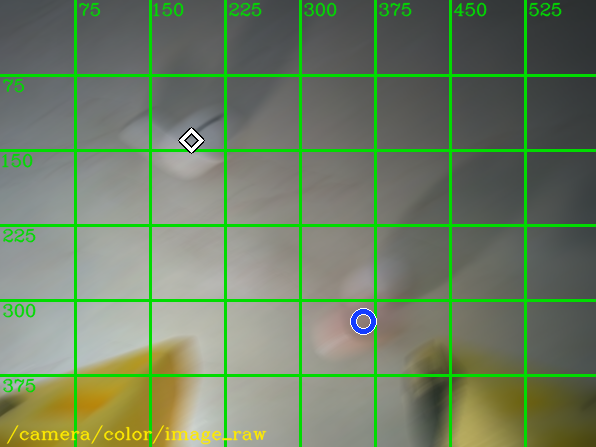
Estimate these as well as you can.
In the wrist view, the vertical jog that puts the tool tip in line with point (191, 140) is 50 mm up.
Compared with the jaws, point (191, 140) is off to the left.
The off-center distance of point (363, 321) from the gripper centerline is 19 mm to the right.
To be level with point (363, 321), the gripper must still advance 17 mm.
